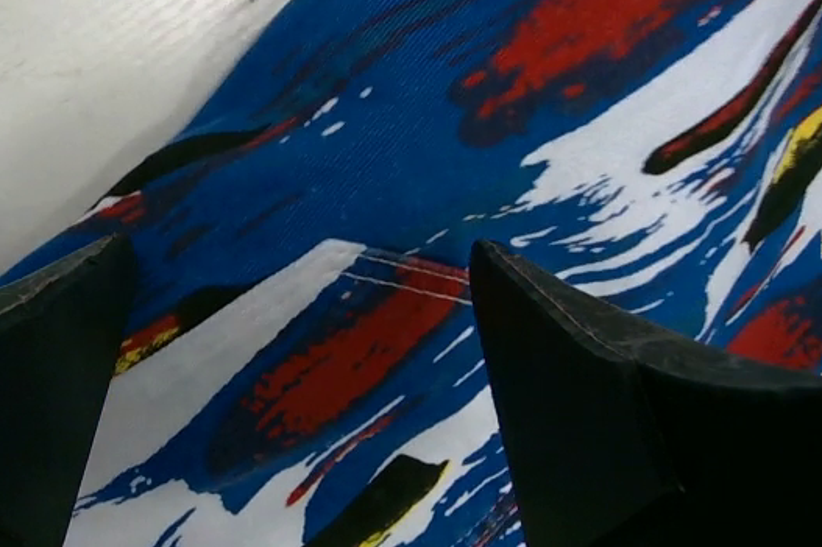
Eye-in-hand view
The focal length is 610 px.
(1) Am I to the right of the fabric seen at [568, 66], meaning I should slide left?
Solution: no
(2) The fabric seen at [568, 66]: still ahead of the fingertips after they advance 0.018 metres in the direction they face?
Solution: yes
